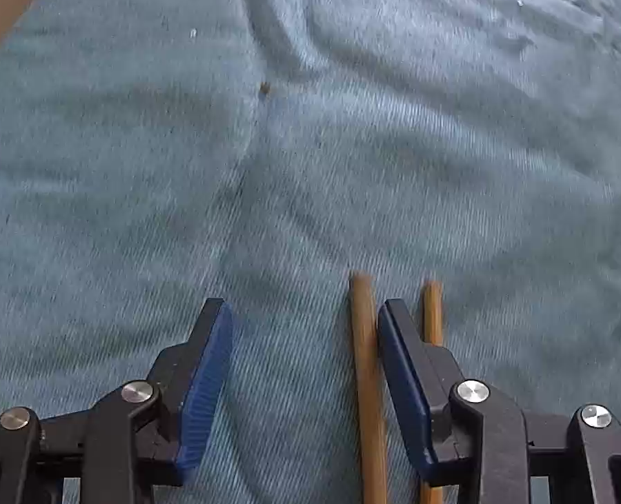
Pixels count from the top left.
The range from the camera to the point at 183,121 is 14 centimeters.
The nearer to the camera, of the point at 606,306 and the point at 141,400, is the point at 141,400.
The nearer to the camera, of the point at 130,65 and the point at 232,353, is the point at 232,353.
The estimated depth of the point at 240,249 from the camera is 14 centimeters.
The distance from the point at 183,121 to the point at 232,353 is 8 centimeters.
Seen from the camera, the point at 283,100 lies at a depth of 15 centimeters.
